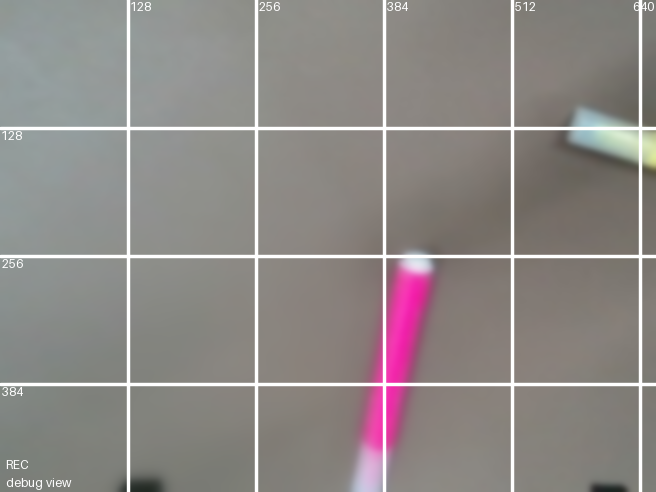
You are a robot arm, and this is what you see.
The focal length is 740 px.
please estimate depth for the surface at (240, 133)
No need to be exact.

32 centimetres

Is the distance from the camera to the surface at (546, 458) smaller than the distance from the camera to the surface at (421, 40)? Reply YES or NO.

NO

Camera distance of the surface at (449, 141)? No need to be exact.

31 centimetres

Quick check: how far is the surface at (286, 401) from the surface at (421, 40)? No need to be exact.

18 centimetres

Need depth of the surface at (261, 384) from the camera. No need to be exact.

35 centimetres

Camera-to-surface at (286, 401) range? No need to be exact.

36 centimetres

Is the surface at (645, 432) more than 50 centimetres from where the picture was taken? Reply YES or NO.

NO

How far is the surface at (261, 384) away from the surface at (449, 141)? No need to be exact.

14 centimetres

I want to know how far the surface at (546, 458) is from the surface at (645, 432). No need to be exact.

5 centimetres

